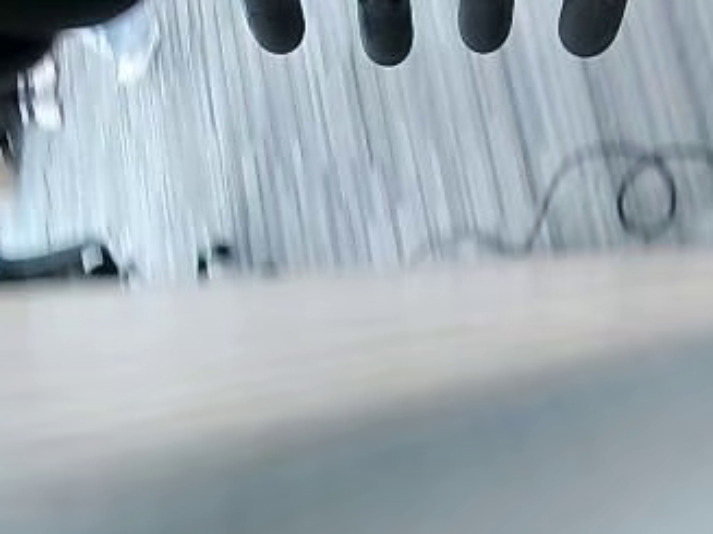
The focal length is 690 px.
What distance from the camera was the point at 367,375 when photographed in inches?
5.51

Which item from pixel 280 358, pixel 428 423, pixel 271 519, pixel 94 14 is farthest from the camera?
pixel 280 358

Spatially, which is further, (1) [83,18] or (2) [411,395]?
(2) [411,395]

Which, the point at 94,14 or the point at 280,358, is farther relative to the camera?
the point at 280,358

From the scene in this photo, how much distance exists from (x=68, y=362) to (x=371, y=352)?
0.207 ft

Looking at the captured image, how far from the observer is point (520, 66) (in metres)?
0.981

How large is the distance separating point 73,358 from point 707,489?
133 mm

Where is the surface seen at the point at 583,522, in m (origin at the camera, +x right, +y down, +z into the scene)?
(0.042, 0.047, 0.131)

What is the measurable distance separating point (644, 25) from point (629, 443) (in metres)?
0.820

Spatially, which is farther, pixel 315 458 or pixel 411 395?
pixel 411 395

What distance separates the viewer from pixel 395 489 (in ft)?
0.328

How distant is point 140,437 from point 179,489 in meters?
0.019

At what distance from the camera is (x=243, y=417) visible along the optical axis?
118mm

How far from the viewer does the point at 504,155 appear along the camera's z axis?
1.013 m

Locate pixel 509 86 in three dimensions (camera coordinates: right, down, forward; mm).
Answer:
(229, -271, 997)

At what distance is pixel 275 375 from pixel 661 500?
0.080 metres

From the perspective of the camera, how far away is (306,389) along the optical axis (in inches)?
5.22

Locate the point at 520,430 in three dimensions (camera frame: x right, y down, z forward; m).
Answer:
(0.038, 0.038, 0.163)

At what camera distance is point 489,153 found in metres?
1.035

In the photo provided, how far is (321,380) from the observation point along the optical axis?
0.137m

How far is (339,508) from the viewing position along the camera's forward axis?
9.3 centimetres

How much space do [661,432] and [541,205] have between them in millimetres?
837

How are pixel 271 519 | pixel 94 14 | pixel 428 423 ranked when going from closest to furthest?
pixel 94 14 → pixel 271 519 → pixel 428 423
